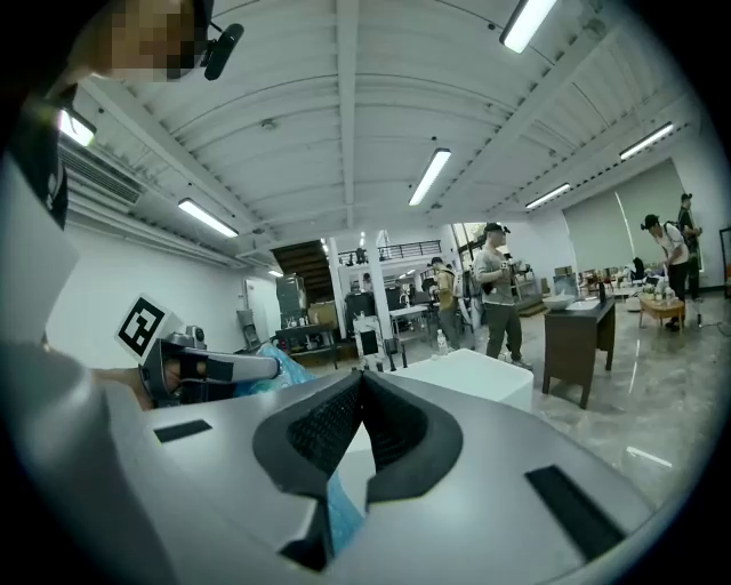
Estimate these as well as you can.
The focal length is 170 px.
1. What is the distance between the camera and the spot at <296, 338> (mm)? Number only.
3459
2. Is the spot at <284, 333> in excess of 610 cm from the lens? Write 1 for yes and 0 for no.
0
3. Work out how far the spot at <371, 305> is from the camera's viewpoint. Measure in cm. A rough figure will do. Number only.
381
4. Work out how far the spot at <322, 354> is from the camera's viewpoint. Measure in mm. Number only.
3456
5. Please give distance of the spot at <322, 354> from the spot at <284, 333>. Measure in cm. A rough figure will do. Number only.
93
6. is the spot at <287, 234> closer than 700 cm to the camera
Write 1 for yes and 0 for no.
1
